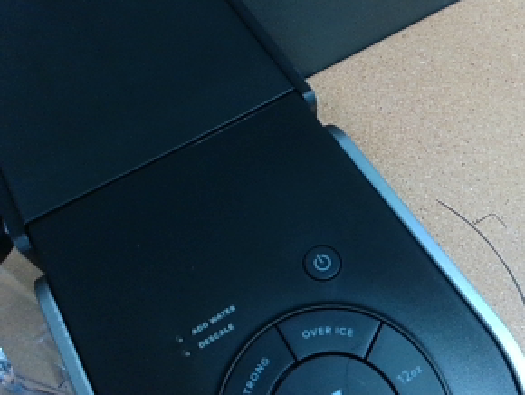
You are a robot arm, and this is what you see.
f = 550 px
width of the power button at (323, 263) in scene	1.1 cm
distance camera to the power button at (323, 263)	17.9 cm
